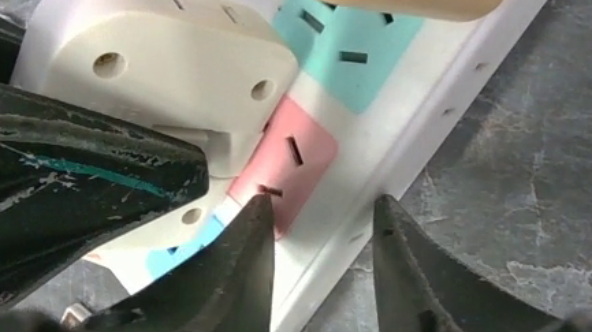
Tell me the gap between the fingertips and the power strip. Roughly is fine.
28 mm
